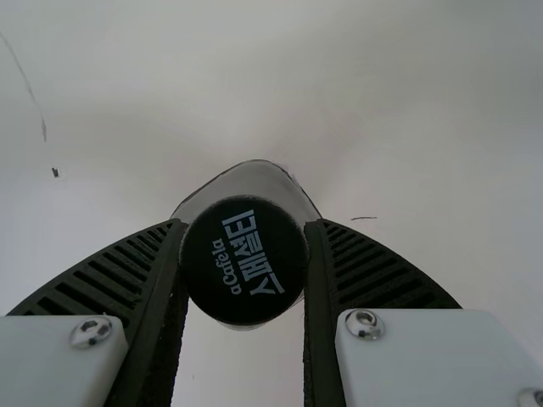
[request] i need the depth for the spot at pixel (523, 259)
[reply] 29.2 cm
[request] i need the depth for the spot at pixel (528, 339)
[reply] 28.6 cm
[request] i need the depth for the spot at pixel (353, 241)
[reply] 10.8 cm
